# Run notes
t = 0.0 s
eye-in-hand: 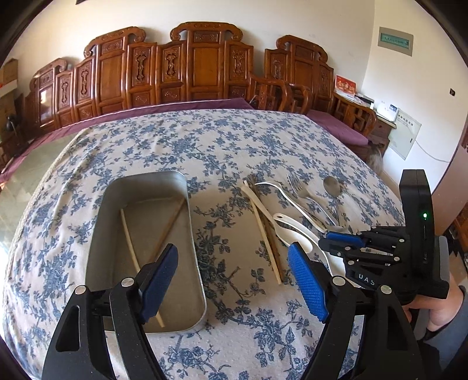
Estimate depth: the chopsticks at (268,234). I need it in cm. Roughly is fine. 25
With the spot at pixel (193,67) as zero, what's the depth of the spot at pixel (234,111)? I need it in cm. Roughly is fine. -35
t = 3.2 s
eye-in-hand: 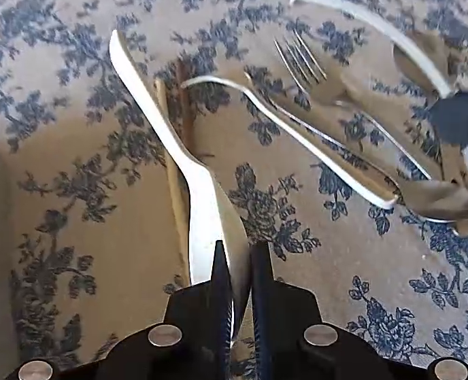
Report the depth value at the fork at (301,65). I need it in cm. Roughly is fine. 28
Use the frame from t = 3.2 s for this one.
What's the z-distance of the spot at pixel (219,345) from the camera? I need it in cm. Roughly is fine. 8
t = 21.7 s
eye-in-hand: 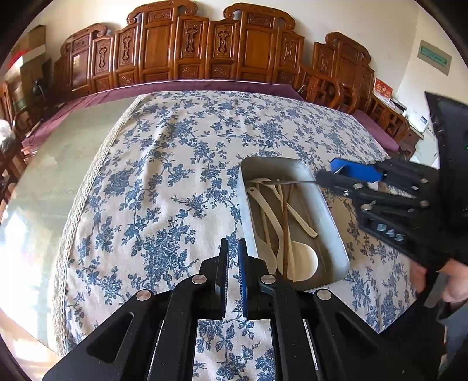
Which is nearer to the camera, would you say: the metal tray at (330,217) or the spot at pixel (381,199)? spot at pixel (381,199)
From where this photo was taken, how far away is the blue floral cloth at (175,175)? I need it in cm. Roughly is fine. 31
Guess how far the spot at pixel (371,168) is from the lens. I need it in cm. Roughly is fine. 14
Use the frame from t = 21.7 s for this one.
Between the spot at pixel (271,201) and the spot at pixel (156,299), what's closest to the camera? spot at pixel (156,299)
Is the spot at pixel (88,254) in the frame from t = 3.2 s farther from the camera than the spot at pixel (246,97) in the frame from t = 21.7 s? Nope.
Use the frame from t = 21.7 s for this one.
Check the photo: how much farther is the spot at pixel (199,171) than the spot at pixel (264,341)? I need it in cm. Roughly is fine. 16
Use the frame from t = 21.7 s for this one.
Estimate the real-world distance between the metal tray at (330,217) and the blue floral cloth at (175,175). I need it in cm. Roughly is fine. 26
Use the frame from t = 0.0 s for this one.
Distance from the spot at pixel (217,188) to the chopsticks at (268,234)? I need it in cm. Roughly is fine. 12
